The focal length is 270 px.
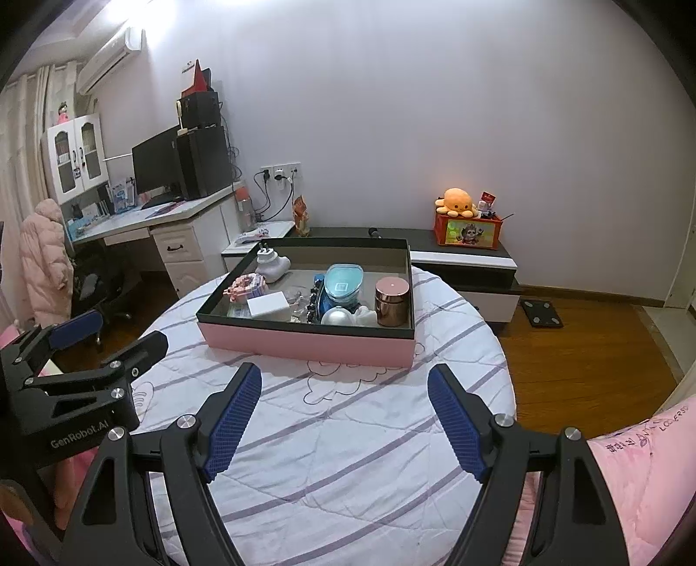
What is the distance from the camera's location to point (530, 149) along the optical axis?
3.313ft

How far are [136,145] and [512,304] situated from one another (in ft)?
8.749

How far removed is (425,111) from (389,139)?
24.4 cm

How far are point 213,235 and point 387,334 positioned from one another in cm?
121.4

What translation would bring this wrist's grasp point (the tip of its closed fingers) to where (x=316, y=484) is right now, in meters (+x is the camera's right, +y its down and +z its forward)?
(-0.025, 0.126, 0.064)

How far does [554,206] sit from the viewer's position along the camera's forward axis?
1.145m

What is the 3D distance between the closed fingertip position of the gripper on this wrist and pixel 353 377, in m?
0.172

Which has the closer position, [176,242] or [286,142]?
[176,242]

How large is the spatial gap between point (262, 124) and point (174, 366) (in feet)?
4.551

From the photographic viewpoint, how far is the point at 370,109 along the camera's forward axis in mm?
1090

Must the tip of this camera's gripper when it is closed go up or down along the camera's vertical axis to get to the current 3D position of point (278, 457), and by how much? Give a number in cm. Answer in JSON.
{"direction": "down", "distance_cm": 11.4}

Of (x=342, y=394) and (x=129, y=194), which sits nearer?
(x=342, y=394)

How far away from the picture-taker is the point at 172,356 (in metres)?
0.327

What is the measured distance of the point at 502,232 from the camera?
1328mm

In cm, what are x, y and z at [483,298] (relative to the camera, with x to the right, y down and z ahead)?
(67.1, 0.3, 115.6)

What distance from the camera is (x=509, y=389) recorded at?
254 millimetres

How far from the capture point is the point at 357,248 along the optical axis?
475mm

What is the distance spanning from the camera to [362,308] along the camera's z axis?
31.1cm

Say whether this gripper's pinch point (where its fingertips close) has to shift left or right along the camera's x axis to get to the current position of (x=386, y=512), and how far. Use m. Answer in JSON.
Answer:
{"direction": "right", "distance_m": 0.034}

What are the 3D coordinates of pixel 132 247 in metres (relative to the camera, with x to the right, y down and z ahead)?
(-1.988, -0.482, 1.919)

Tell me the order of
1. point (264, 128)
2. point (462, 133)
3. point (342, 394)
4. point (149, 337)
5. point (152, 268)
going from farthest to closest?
point (152, 268) > point (264, 128) > point (462, 133) > point (342, 394) > point (149, 337)

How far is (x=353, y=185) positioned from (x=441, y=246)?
0.562 m

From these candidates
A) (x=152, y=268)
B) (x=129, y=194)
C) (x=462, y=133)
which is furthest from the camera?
(x=152, y=268)

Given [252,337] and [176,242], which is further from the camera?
[176,242]

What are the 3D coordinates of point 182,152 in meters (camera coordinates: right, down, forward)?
(-0.797, -0.723, 1.013)

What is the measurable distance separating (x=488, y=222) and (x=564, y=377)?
0.872 meters

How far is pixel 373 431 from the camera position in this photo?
0.235 meters
